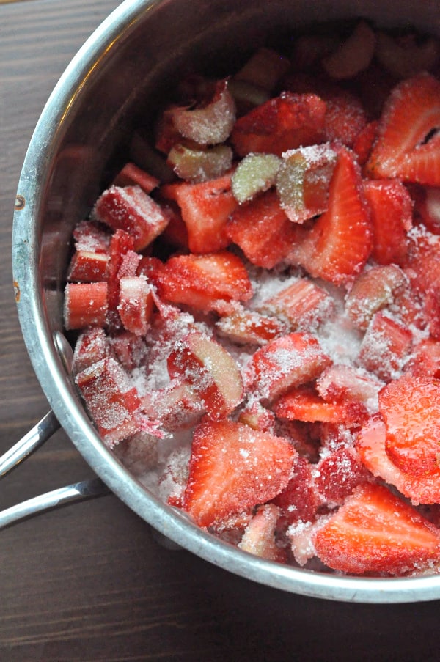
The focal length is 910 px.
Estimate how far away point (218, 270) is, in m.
0.276
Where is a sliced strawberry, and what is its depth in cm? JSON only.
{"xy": [338, 229], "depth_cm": 27.5}
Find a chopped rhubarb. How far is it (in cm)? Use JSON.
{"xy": [131, 213], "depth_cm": 27.0}
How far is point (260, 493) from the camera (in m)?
0.257
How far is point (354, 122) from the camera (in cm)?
28.1
